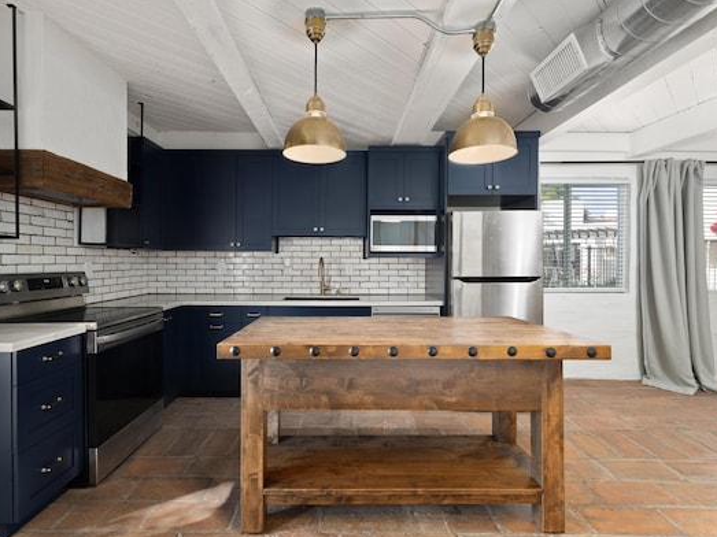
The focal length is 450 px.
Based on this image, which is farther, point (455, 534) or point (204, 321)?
point (204, 321)

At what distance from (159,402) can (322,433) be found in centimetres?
135

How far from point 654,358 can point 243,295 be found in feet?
14.8

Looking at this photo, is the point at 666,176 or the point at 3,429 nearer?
the point at 3,429

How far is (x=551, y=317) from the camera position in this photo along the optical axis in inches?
204

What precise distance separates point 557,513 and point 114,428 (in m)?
2.56

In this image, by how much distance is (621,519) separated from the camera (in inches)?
92.9

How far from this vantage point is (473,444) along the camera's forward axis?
277 centimetres

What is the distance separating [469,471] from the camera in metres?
2.40

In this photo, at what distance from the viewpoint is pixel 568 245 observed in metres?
5.24

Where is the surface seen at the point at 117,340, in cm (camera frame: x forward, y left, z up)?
(276, 153, -45)

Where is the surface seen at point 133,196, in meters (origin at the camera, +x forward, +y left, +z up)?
(4.00, 2.06, 0.66)

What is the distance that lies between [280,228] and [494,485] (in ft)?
10.7

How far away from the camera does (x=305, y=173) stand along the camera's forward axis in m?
4.75

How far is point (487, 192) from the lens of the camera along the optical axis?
4.45 m

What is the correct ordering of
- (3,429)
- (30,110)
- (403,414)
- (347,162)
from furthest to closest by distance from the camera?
(347,162) > (403,414) > (30,110) > (3,429)

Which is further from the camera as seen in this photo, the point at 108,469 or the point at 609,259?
the point at 609,259

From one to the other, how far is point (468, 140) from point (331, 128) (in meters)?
0.69

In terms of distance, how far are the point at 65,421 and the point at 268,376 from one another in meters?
1.20

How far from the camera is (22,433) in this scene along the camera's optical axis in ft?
6.67

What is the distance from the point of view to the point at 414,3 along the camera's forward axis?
2.28m

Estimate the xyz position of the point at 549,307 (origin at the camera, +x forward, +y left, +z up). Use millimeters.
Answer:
(5179, -2145, -441)

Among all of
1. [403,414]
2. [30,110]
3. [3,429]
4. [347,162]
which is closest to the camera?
[3,429]
